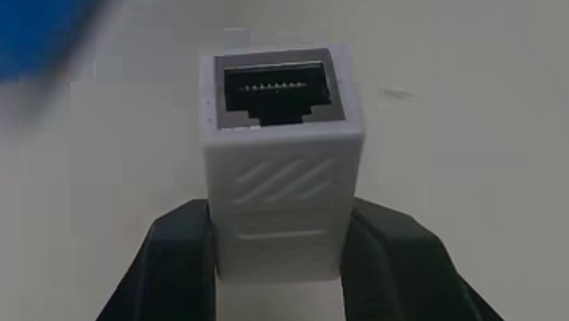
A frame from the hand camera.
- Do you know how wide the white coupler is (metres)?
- 0.02 meters
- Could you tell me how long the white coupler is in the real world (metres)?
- 0.04 meters
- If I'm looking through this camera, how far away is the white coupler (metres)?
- 0.08 meters
